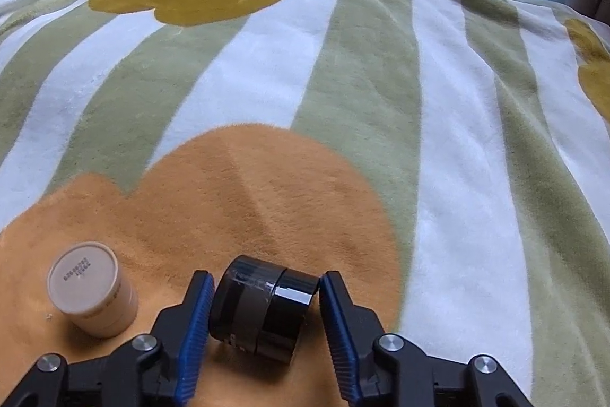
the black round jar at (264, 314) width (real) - 3 centimeters.
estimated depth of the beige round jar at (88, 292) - 11 centimeters.
